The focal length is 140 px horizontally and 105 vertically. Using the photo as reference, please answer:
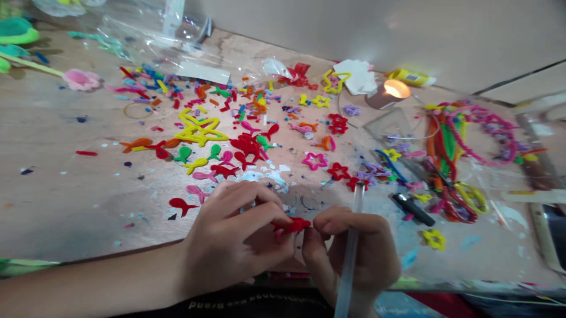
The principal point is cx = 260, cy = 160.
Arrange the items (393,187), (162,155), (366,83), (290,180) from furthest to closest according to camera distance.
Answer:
(366,83), (393,187), (290,180), (162,155)

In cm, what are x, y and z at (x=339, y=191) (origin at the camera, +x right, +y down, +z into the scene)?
(13.5, 7.0, 24.1)

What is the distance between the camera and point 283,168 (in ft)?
0.774

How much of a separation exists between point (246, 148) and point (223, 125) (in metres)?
0.074

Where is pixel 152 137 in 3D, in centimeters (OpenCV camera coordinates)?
(-16.5, -4.8, 21.6)

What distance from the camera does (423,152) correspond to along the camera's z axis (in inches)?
11.04

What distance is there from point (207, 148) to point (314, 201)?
20.6 centimetres

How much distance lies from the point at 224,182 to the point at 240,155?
85 millimetres

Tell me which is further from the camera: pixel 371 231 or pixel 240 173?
pixel 240 173

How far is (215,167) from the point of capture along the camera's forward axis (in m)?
0.203

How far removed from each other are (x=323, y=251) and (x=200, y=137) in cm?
23.1

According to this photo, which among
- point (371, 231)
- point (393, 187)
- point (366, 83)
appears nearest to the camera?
point (371, 231)

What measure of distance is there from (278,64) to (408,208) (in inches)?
16.00

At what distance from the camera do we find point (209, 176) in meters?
0.202

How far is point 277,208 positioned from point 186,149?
176mm

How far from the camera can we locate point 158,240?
17.9 cm

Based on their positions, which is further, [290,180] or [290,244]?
[290,180]

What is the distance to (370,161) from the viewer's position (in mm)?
273

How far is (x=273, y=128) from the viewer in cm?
25.2

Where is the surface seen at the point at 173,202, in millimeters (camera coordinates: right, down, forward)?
(-116, 73, 187)

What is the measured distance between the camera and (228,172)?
0.210m

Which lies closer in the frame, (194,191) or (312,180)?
(194,191)

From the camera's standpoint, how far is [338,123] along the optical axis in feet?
0.919
